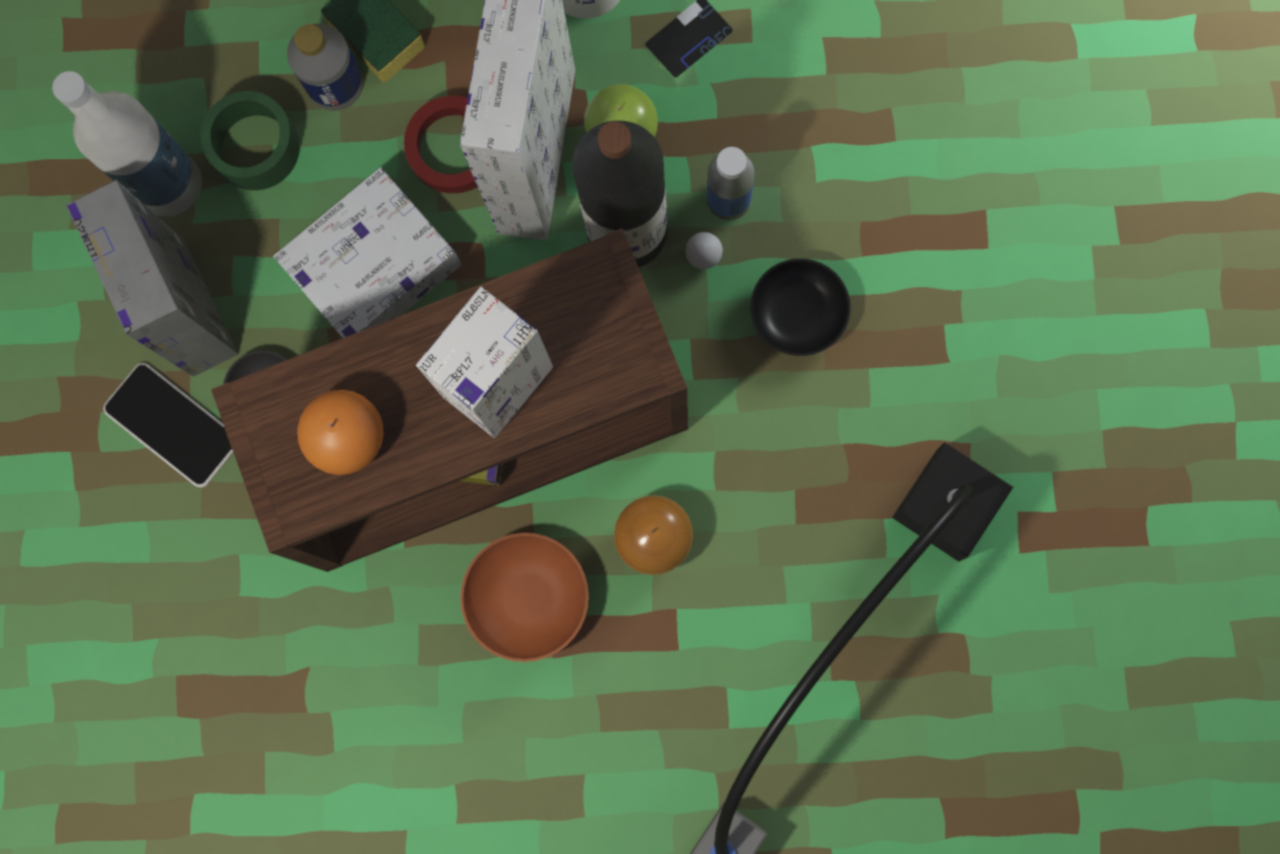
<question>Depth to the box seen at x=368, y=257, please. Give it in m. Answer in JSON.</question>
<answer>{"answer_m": 1.79}</answer>
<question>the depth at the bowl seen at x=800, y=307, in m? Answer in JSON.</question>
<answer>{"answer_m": 1.82}</answer>
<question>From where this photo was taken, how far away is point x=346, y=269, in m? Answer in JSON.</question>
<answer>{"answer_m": 1.78}</answer>
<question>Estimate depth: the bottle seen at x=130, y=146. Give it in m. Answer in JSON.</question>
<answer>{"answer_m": 1.67}</answer>
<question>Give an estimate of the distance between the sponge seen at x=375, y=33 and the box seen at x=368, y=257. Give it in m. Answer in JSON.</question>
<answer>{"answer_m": 0.26}</answer>
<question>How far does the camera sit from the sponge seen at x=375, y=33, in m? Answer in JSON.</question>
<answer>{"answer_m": 1.84}</answer>
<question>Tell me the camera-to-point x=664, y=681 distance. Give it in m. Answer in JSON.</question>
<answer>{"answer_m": 1.76}</answer>
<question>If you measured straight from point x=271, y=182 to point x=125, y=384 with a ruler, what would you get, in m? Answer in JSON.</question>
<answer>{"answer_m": 0.27}</answer>
